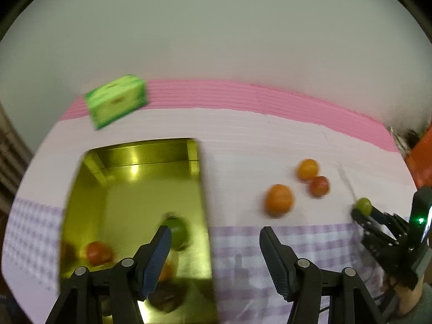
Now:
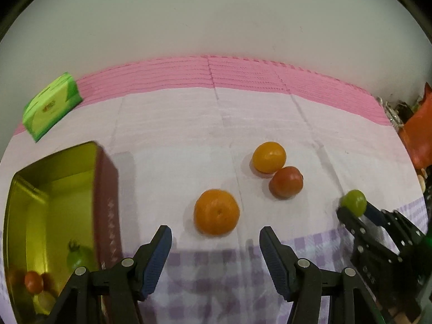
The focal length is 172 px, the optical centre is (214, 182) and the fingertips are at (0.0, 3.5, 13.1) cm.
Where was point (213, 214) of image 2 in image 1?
[282, 199]
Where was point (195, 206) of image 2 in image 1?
[264, 194]
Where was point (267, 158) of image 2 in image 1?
[307, 169]
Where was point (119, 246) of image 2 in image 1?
[207, 220]
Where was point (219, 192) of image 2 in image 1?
[282, 186]
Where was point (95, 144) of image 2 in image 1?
[193, 141]
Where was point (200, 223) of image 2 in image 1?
[269, 206]
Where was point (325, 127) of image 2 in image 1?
[345, 152]
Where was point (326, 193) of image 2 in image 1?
[344, 198]
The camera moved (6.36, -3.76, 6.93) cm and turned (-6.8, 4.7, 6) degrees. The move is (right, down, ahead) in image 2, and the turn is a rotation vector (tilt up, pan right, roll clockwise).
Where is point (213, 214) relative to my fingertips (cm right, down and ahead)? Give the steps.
Match in image 1: (282, 199)
Lens distortion: too large to triangulate
Depth by eye ~ 13.4 cm
Right of the camera = (x - centre x) * depth / focal length = (213 - 214) * 13.4 / 172 = -0.1 cm
Down from the camera = (y - centre y) * depth / focal length = (214 - 182) * 13.4 / 172 = 2.5 cm
From the fingertips = (right, down, depth) - fingertips = (-0.1, 2.5, 13.4) - (0.0, 3.5, 13.1) = (-0.1, -1.0, 0.3) cm
Would closing now pinch that exact spot? maybe
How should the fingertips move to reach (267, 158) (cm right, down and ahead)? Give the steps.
Match in image 1: (307, 169)
Lens distortion: too large to triangulate
Depth by eye ~ 16.9 cm
Right of the camera ~ 5.4 cm
Down from the camera ~ -2.5 cm
From the fingertips = (right, down, depth) - fingertips = (5.4, -2.5, 16.9) - (0.0, 3.5, 13.1) = (5.4, -6.0, 3.8) cm
Would closing now pinch that exact spot? no
